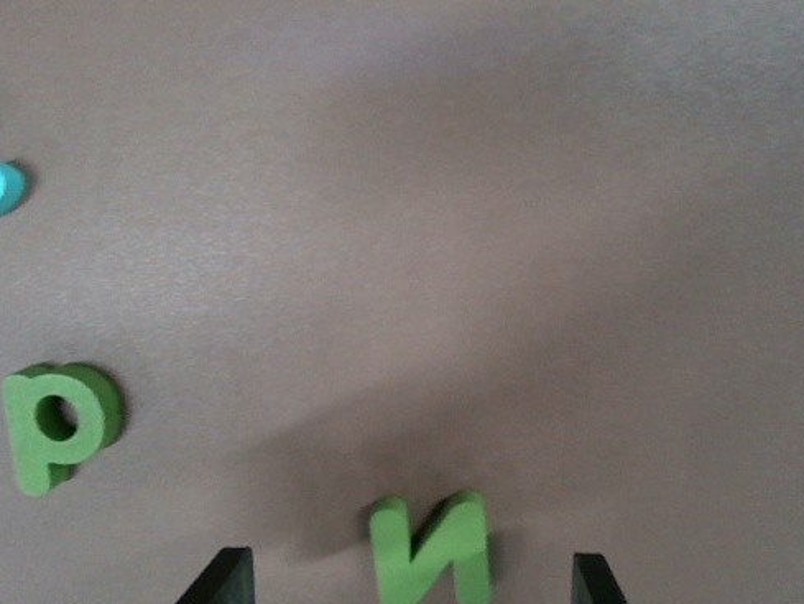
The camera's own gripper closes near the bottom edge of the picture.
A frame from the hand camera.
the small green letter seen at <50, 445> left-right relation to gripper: left
